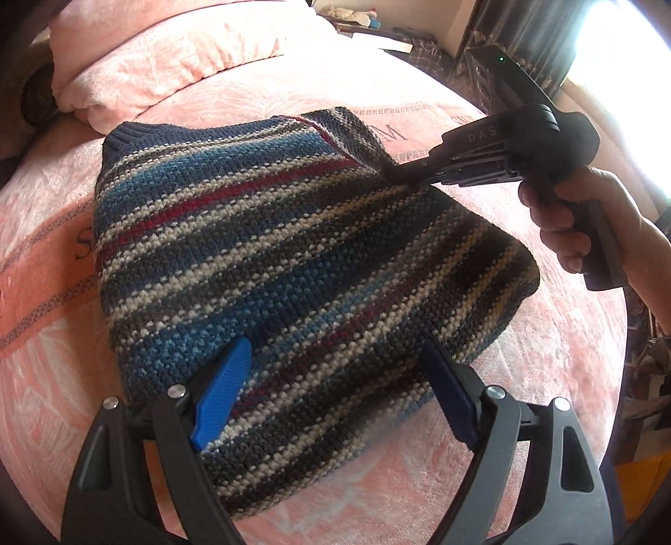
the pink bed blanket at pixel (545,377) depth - 0.179 m
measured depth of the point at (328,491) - 0.116 m
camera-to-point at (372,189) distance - 0.174 m
